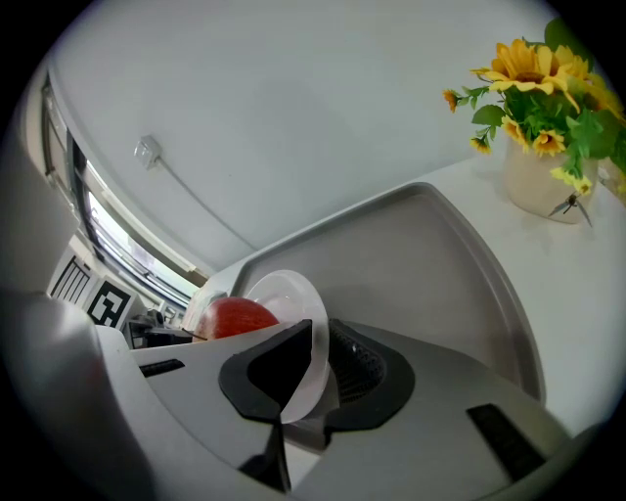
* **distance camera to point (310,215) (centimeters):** 45.8
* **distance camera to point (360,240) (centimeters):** 18.9
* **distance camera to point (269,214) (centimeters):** 45.8
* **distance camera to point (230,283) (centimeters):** 39.7
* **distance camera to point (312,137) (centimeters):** 30.3
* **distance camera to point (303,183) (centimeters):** 38.6
